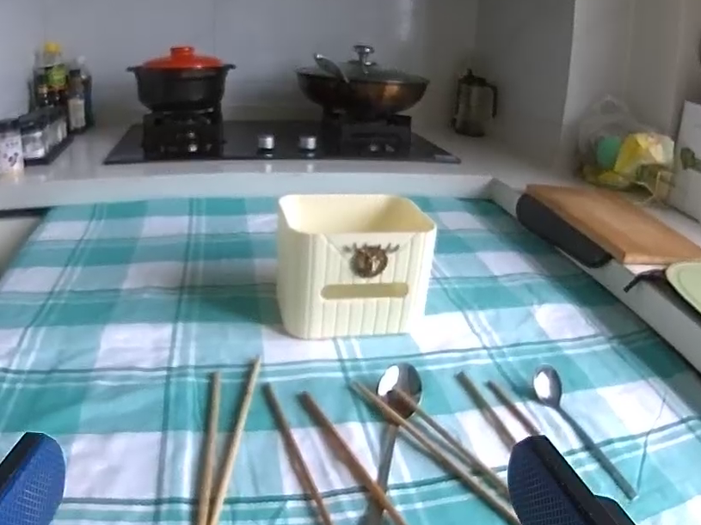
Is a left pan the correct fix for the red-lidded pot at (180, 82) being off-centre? Yes.
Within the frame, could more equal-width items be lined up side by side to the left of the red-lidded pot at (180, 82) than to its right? No.
